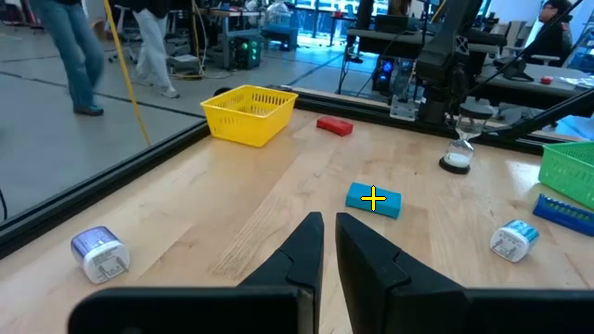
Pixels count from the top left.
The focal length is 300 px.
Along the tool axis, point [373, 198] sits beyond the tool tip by 0.220 metres.
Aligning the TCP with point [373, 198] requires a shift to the right.
